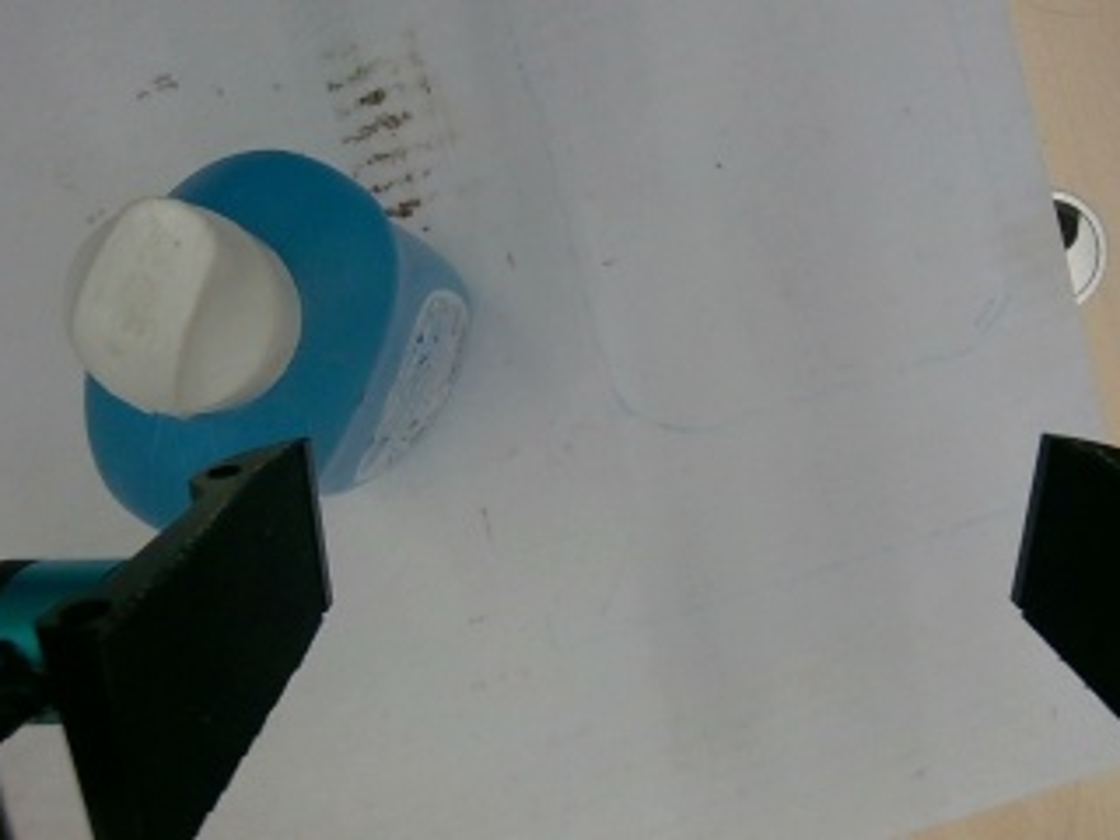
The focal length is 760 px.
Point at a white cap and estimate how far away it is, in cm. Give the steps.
Pixel: (183, 299)
Edges: (185, 204), (185, 414)
Apparent span = 414 - 204 = 210 px
Physical span ≈ 3.2 cm
Depth = focal length · physical span / apparent span = 760 · 3.2 / 210 = 11.6 cm
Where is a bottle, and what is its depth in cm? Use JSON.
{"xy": [271, 313], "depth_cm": 12.2}
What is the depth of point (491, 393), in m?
0.310
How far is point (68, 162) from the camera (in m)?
0.296
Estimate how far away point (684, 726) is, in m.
0.322
